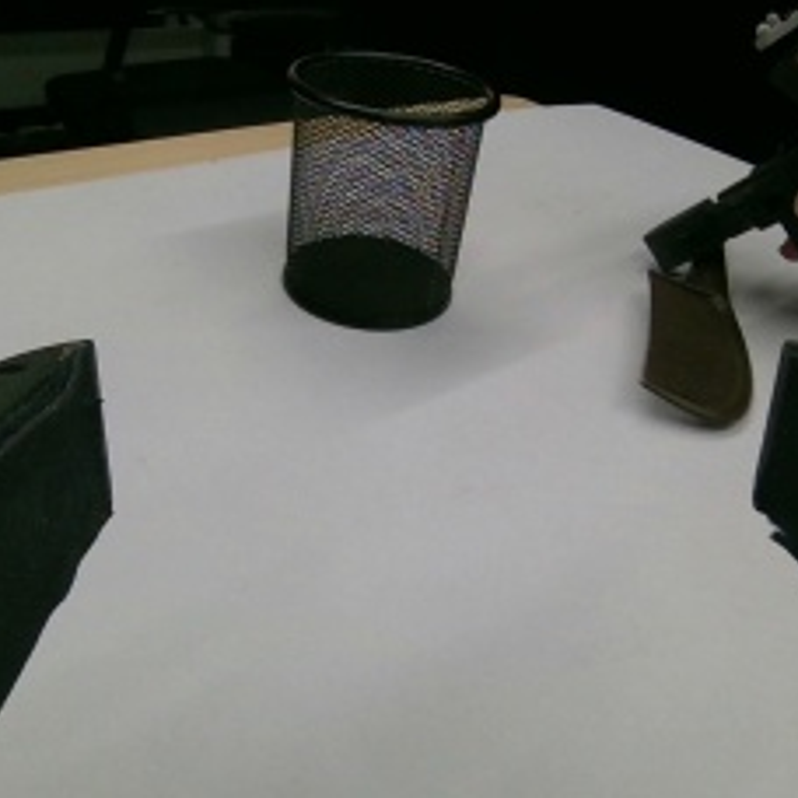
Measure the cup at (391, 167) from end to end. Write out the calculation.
Actual span: about 12.7 cm
Edge pixels: (389, 327), (394, 54)
Span in the image = sqrt((394 - 389)^2 + (327 - 54)^2) = 273 px
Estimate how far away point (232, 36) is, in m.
1.482
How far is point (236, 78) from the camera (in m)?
1.322
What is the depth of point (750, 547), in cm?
26.5
